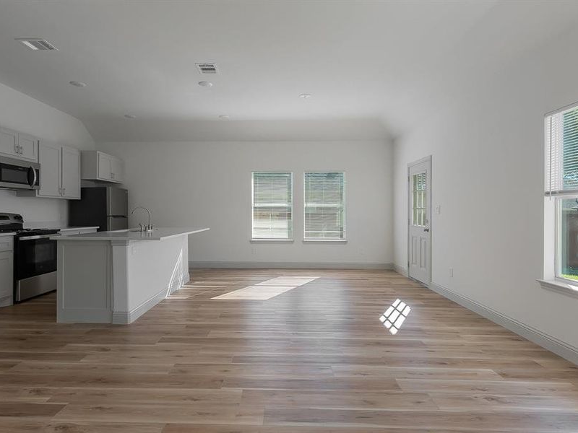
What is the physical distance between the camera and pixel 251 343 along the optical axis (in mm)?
3298

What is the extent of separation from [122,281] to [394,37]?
12.3ft

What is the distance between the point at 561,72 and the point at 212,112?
16.2ft

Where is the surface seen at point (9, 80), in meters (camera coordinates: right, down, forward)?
(-3.78, -1.84, 4.76)

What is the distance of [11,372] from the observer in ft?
8.56

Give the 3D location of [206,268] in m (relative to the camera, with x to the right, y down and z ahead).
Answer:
(-1.75, 1.11, 7.62)

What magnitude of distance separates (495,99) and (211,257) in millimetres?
5804

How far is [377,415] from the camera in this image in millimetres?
2142

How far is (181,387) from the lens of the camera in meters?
2.43

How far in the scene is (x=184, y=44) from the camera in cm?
376

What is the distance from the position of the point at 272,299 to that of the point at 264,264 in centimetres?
277

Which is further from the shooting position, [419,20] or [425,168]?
[425,168]

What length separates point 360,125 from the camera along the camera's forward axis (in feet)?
23.3

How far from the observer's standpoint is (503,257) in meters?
3.85

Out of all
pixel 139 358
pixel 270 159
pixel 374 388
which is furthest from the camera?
pixel 270 159

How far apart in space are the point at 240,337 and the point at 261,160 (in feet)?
16.0

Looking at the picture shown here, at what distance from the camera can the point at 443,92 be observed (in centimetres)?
485

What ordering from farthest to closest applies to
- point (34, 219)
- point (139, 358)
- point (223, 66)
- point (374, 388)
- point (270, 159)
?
point (270, 159) > point (34, 219) > point (223, 66) > point (139, 358) > point (374, 388)

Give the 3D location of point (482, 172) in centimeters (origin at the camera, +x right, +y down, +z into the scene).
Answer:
(222, -50, 424)

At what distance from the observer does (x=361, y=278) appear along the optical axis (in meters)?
6.54

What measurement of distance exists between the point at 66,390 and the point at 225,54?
3.49m

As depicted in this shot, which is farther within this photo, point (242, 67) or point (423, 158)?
point (423, 158)
